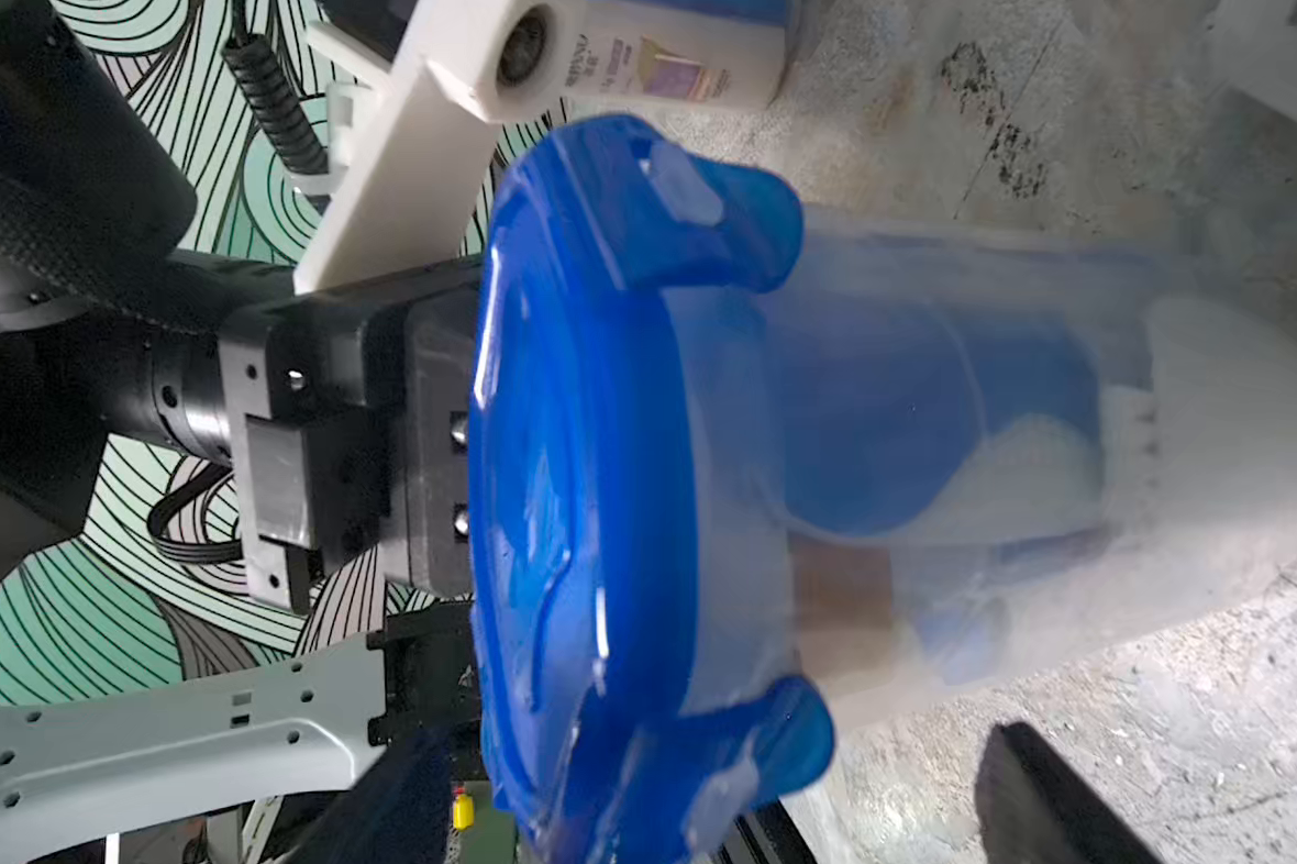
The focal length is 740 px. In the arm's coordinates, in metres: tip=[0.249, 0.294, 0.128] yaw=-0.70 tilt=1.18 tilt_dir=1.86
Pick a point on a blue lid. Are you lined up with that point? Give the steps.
Blue lid: pixel (595, 491)
Spot straight below the gripper: (1266, 636)
Error right in the picture ≈ 0.019 m (measured parallel to the ground, though from here the point appears left of the landing spot)
Error up in the picture ≈ 0.036 m
Picture right, in the arm's axes = (cos(yaw), sin(yaw)) = (cos(-0.70), sin(-0.70)) = (0.765, -0.644)
Picture up, in the arm's axes = (-sin(yaw), cos(yaw)) = (0.644, 0.765)
Move = error right × picture right + error up × picture up = 0.019 × (0.765, -0.644) + 0.036 × (0.644, 0.765) = (0.038, 0.015) m
Target = tip + move = (0.249, 0.294) + (0.038, 0.015) = (0.287, 0.309) m
Distance to move = √(0.038² + 0.015²) = 0.041 m
Lined up (within 0.02 m)? 0.041 ≥ 0.02, so no
